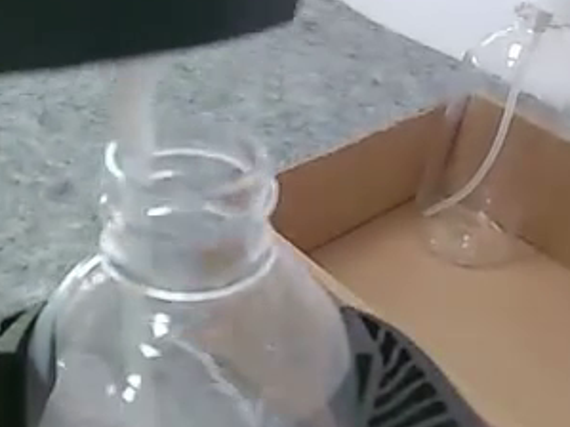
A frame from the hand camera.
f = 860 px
Prompt: how far away is the spot at pixel (540, 384) from the camera in this shot
Use a full sentence.
Response: The distance from the camera to the spot at pixel (540, 384) comes out to 0.317 m.

Prompt: Looking at this photo, what's the depth of the spot at pixel (521, 235)? Use a full sentence.
Response: The z-distance from the camera to the spot at pixel (521, 235) is 0.383 m.

Prompt: i need the depth for the spot at pixel (544, 252)
Use a full sentence.
Response: The distance from the camera to the spot at pixel (544, 252) is 0.378 m.

Prompt: Where along the depth axis is the spot at pixel (67, 151), counting from the camera? Use a full sentence.
Response: From where the picture was taken, the spot at pixel (67, 151) is about 0.371 m away.

Prompt: In terms of depth, which comes first from the camera: the spot at pixel (548, 27) or the spot at pixel (187, 65)? Use a full sentence.
Response: When the spot at pixel (548, 27) and the spot at pixel (187, 65) are compared by distance to the camera, the closer is the spot at pixel (548, 27).

Prompt: How much is the distance from the spot at pixel (548, 27) to the spot at pixel (187, 65)? Use a full sentence.
Response: The spot at pixel (548, 27) and the spot at pixel (187, 65) are 0.207 m apart.

Prompt: From where this photo was taken, how far away is the spot at pixel (321, 86)? Use a full sentence.
Response: The range from the camera to the spot at pixel (321, 86) is 0.465 m.

